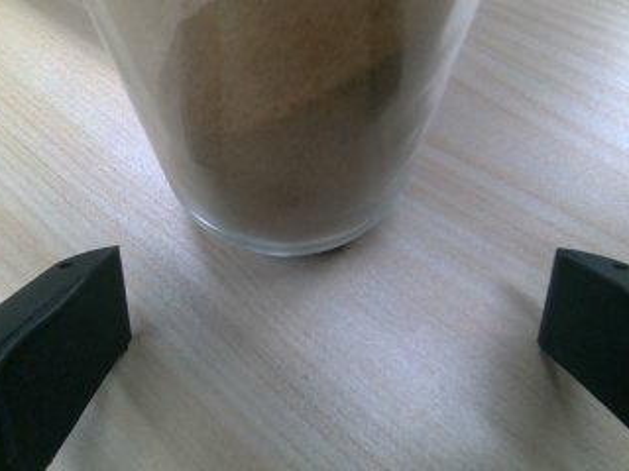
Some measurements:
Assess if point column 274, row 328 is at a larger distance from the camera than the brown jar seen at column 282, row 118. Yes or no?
yes
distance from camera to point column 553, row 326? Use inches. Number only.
3.8
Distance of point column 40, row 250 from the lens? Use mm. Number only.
131
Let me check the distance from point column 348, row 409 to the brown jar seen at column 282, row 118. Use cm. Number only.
7.9
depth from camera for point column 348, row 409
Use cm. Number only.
11.6
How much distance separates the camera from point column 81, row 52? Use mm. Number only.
172
